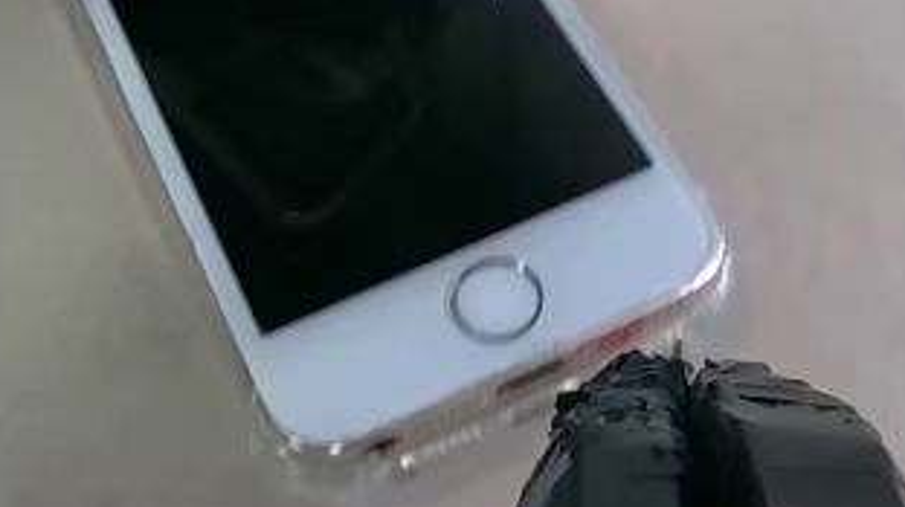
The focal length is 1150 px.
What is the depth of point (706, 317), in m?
0.14
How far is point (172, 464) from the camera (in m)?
0.13
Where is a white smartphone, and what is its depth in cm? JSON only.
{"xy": [424, 192], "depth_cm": 14.3}
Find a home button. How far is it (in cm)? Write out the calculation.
Pixel: (497, 299)
Edge pixels: (451, 301), (543, 301)
Size in pixels = 543 - 451 = 92 px
Real size ≈ 1.1 cm
Depth = focal length × real size / size in pixels = 1150 × 1.1 / 92 = 13.8 cm
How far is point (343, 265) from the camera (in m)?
0.14
